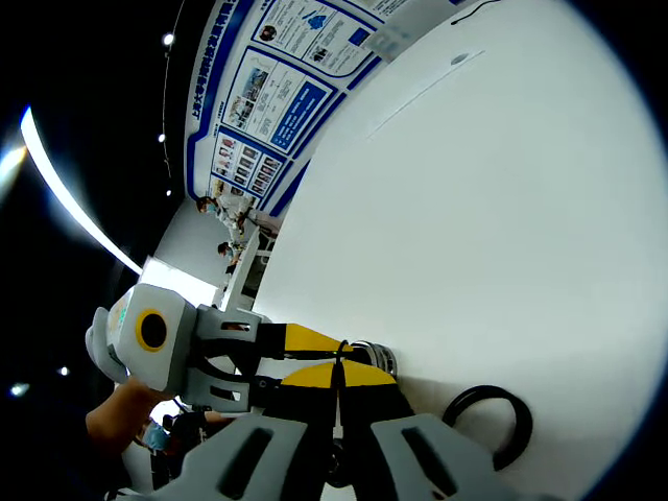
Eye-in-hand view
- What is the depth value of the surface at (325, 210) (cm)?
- Around 39.7 cm.
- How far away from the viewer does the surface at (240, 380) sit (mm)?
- Maybe 123 mm.
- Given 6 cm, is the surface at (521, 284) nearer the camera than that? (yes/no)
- No.
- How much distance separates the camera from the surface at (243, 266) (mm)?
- Around 1807 mm.
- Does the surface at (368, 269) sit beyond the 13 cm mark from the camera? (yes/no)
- Yes.
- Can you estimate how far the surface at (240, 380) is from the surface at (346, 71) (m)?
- Looks like 2.240 m.
